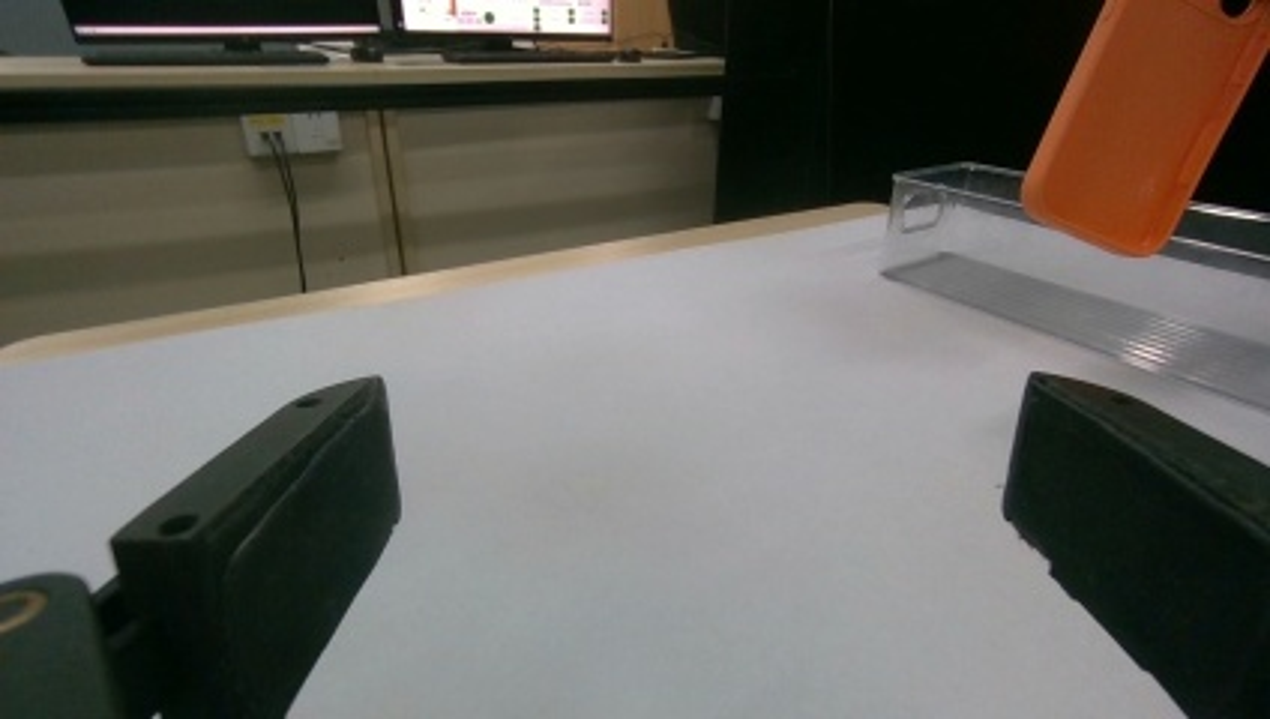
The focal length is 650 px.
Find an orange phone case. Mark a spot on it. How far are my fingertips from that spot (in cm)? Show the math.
Where the fingertips would meet: pixel (691, 403), depth: about 11.4 cm
Orange phone case: pixel (1169, 55), depth: about 28.1 cm
Forward = object depth - fingertip depth = 28.1 - 11.4 = 16.7 cm
Right of the fingertips: about 22.2 cm
Down from the fingertips: about -14.0 cm
Total distance = sqrt(forward^2 + right^2 + down^2) = sqrt(16.7^2 + 22.2^2 + (-14.0)^2) = 31.1 cm
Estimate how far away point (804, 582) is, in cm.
21.6
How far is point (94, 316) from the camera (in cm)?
122.2
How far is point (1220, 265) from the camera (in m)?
0.32
